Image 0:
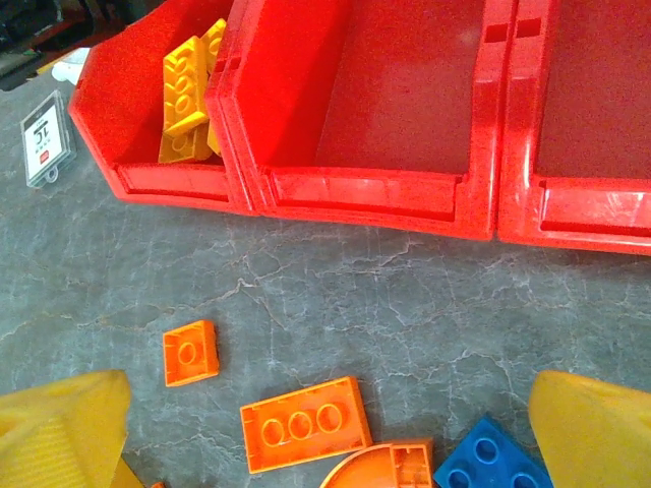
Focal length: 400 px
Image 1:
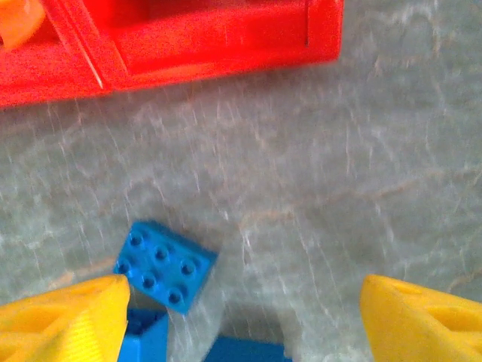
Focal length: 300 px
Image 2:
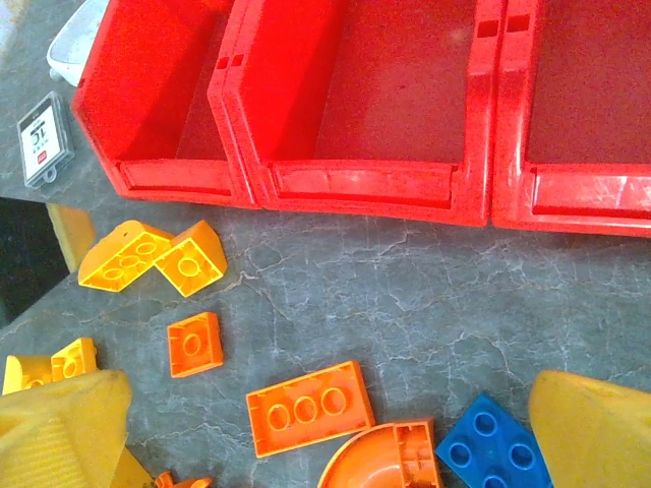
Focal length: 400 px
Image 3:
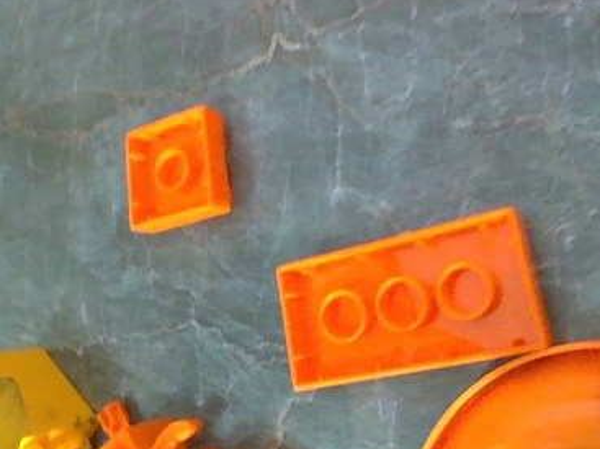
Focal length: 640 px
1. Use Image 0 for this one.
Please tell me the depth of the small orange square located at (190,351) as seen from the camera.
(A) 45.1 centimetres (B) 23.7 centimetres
(B)
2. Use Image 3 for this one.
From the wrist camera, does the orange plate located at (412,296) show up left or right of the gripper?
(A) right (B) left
(A)
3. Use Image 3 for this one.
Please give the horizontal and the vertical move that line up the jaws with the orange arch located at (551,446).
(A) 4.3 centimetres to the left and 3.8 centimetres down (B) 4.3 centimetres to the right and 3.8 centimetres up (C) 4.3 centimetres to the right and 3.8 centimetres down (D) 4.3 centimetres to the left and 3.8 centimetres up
(C)
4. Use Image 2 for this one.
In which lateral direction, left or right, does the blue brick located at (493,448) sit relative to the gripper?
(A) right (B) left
(A)
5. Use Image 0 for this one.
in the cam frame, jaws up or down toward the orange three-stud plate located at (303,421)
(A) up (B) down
(B)
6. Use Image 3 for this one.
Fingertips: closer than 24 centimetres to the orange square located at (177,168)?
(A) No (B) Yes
(B)
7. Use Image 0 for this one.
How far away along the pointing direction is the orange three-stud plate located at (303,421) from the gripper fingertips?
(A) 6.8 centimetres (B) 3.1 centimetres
(A)
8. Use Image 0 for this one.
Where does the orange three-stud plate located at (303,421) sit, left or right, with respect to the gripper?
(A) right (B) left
(B)
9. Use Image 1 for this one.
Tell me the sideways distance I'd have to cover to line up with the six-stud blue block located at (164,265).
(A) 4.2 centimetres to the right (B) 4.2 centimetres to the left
(B)
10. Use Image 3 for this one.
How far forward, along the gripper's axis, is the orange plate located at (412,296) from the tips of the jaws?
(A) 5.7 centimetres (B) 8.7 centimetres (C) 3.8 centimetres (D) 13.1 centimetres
(A)
